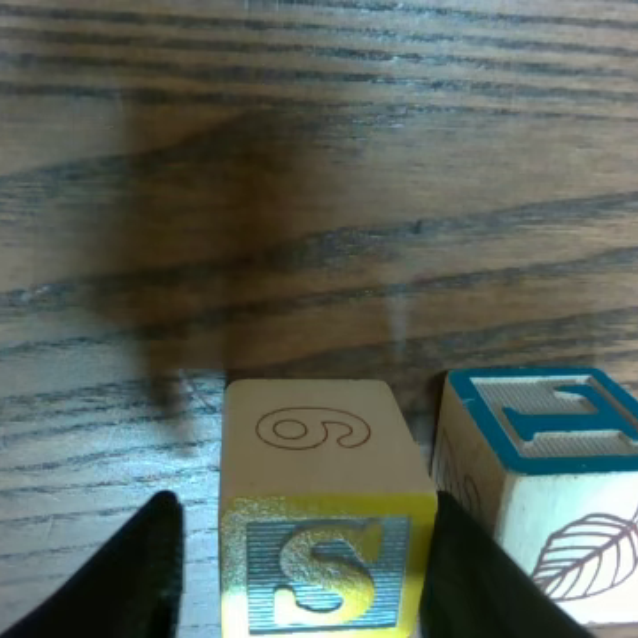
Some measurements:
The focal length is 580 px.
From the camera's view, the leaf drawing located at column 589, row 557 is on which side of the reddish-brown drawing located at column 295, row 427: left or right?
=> Right.
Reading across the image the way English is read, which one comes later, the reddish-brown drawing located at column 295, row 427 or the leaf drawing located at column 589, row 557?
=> The leaf drawing.
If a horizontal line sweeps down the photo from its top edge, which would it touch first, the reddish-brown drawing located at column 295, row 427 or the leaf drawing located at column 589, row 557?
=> The reddish-brown drawing.
